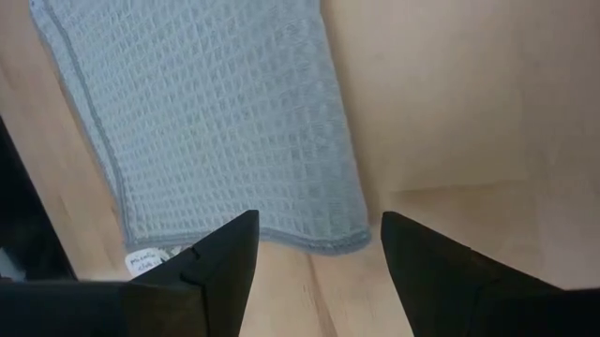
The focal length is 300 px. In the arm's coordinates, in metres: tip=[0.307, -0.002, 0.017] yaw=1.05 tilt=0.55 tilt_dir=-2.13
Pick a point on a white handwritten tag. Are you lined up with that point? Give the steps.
White handwritten tag: pixel (144, 258)
Spot straight below the gripper: (352, 197)
Error right in the image: about -0.176 m
Error up in the image: about -0.099 m
Image right, in the arm's axes = (cos(yaw), sin(yaw)) = (cos(1.05), sin(1.05)) = (0.498, 0.867)
Image up, in the arm's axes = (-sin(yaw), cos(yaw)) = (-0.867, 0.498)
Move = error right * image right + error up * image up = -0.176 * (0.498, 0.867) + (-0.099) * (-0.867, 0.498) = (-0.002, -0.202) m
Target = tip + move = (0.307, -0.002) + (-0.002, -0.202) = (0.305, -0.204) m
Length of the move = sqrt((-0.002)^2 + (-0.202)^2) = 0.202 m
Lined up (within 0.02 m)? 0.202 >= 0.02, so no
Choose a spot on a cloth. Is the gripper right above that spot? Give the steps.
Cloth: pixel (199, 78)
Spot straight below the gripper: (352, 197)
Error right in the image: about -0.089 m
Error up in the image: about 0.046 m
Image right, in the arm's axes = (cos(yaw), sin(yaw)) = (cos(1.05), sin(1.05)) = (0.498, 0.867)
Image up, in the arm's axes = (-sin(yaw), cos(yaw)) = (-0.867, 0.498)
Move = error right * image right + error up * image up = -0.089 * (0.498, 0.867) + 0.046 * (-0.867, 0.498) = (-0.084, -0.054) m
Target = tip + move = (0.307, -0.002) + (-0.084, -0.054) = (0.223, -0.056) m
Length of the move = sqrt((-0.084)^2 + (-0.054)^2) = 0.100 m
Lined up (within 0.02 m)? 0.100 >= 0.02, so no
